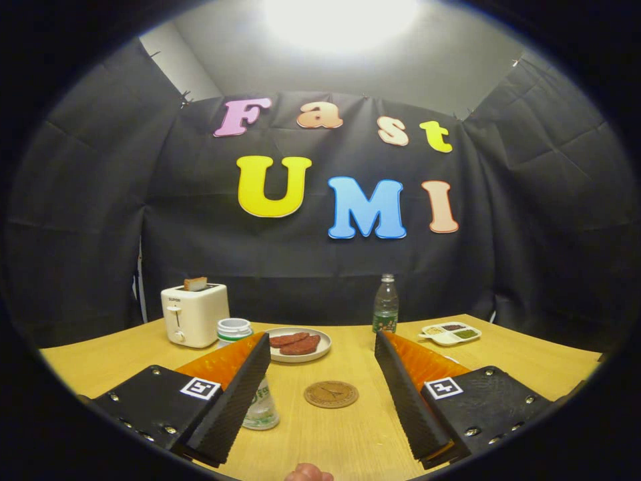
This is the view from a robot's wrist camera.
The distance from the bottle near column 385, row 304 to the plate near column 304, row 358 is 21.2 cm.
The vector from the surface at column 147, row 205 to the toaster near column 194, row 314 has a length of 74.7 cm.
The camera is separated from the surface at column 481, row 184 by 90.4 cm.
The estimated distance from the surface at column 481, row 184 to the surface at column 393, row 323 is 101.3 cm.
